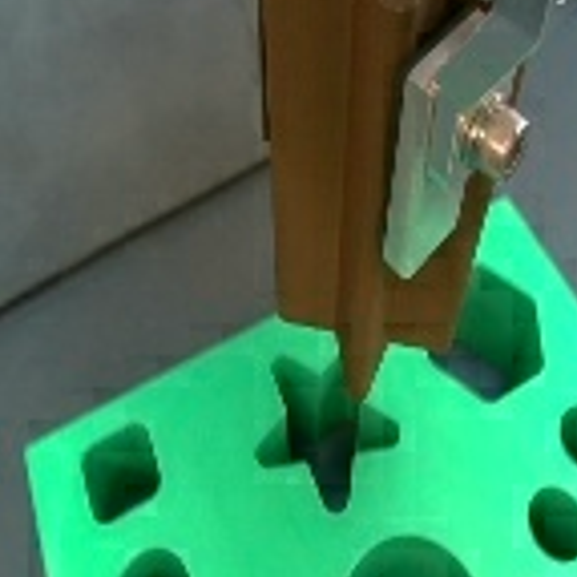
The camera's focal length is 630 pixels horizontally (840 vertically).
estimated depth of the spot at (x=127, y=159) = 34.9 cm.
the spot at (x=498, y=135) depth value = 10.6 cm.
additional distance the spot at (x=566, y=163) beyond the spot at (x=78, y=6) = 5.1 cm.
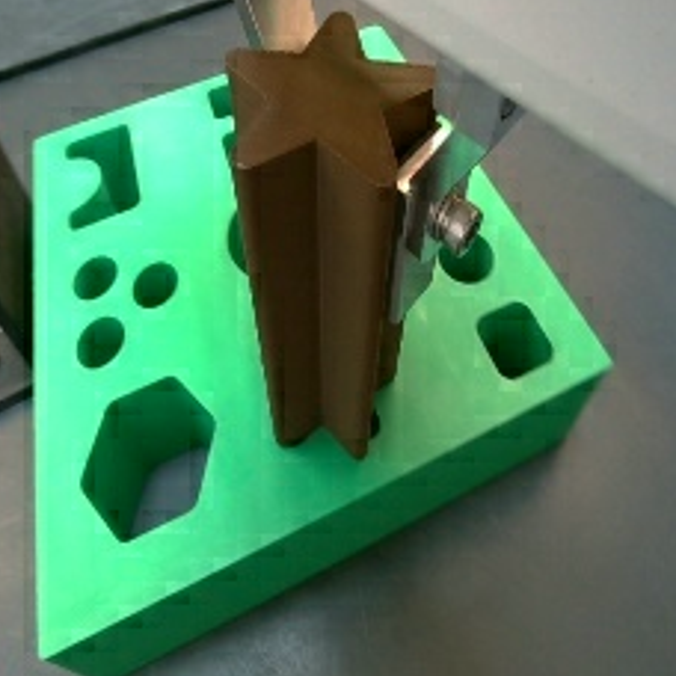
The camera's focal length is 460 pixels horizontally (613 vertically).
estimated depth of the spot at (x=609, y=464) = 22.6 cm.
the spot at (x=306, y=369) depth value = 15.4 cm.
additional distance the spot at (x=143, y=34) beyond the spot at (x=653, y=440) = 19.1 cm.
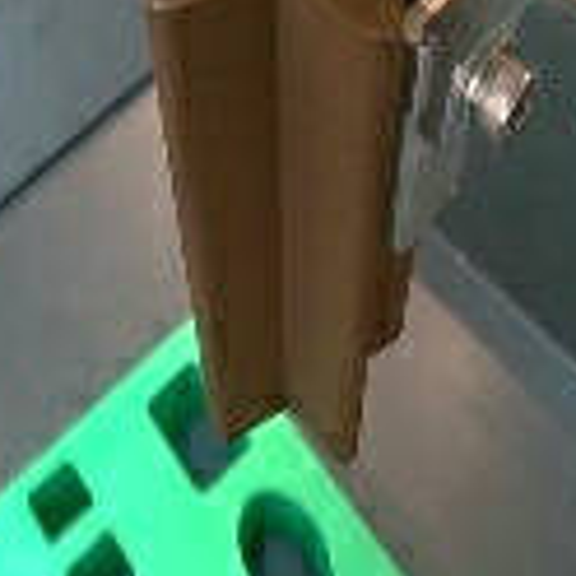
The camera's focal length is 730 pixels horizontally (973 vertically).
estimated depth of the spot at (x=99, y=253) = 49.9 cm.
the spot at (x=34, y=16) depth value = 51.5 cm.
